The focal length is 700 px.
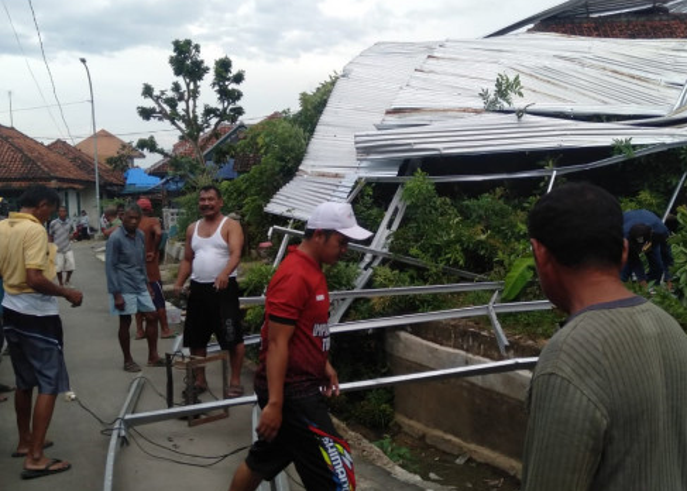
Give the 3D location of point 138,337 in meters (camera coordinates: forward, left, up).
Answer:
(8.79, 2.51, -1.14)

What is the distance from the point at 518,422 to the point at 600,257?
15.4 ft

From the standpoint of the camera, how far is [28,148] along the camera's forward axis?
117 feet

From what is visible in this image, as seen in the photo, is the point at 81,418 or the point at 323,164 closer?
the point at 81,418

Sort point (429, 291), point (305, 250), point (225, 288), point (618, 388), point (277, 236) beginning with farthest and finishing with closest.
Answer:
point (277, 236), point (429, 291), point (225, 288), point (305, 250), point (618, 388)

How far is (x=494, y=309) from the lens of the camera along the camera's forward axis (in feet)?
19.6

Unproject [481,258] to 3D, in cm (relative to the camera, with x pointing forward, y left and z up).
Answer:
(794, -158, -15)

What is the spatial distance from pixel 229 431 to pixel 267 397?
7.58 feet

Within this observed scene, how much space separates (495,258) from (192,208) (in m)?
11.7

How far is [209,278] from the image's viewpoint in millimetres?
5767

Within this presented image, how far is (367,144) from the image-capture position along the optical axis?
29.3 ft

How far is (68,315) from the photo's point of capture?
1048 cm

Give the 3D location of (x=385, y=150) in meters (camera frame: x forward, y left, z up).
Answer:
(8.80, -0.53, 1.19)

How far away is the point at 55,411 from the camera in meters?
5.86

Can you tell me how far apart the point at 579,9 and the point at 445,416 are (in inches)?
597

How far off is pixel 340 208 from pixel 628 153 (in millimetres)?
5792

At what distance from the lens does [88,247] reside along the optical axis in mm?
26984

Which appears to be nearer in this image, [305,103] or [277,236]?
[277,236]

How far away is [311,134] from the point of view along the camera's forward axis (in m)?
12.5

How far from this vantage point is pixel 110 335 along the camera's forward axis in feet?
30.1

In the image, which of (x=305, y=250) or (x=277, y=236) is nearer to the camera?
(x=305, y=250)

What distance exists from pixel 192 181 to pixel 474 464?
632 inches

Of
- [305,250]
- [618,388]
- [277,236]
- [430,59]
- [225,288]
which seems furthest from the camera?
[430,59]
